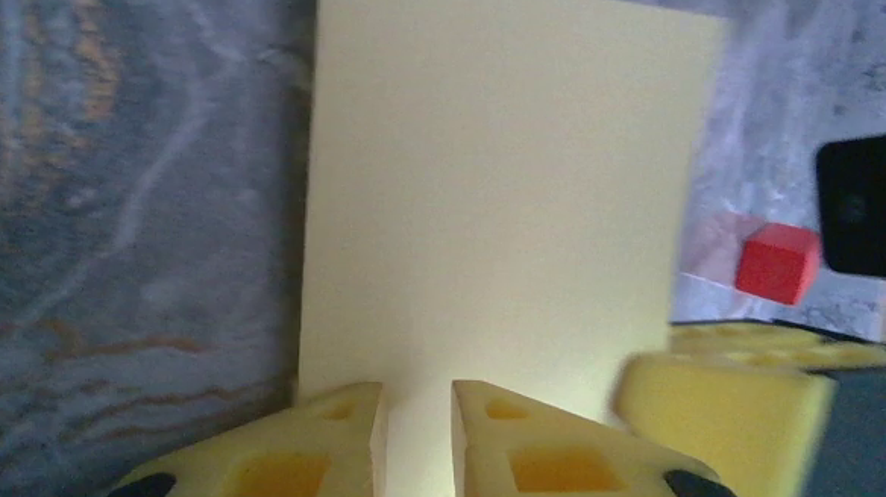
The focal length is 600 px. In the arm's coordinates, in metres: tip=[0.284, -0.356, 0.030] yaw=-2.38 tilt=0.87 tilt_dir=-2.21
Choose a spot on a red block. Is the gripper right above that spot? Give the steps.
Red block: at (779, 259)
Going straight down, the gripper lands at: (385, 396)
Offset right in the image: about 0.283 m
Offset up in the image: about -0.072 m, after correcting for the viewing angle (in raw pixels, the point is above the landing spot)
Image right, in the arm's axes = (cos(yaw), sin(yaw)) = (cos(-2.38), sin(-2.38)) = (-0.724, -0.690)
Image up, in the arm's axes = (-sin(yaw), cos(yaw)) = (0.690, -0.724)
Move = offset right * image right + offset up * image up = 0.283 * (-0.724, -0.690) + (-0.072) * (0.690, -0.724) = (-0.255, -0.143) m
Target = tip + move = (0.284, -0.356) + (-0.255, -0.143) = (0.029, -0.499) m
Length of the move = sqrt((-0.255)^2 + (-0.143)^2) = 0.292 m
Lined up (within 0.02 m)? 0.292 >= 0.02, so no
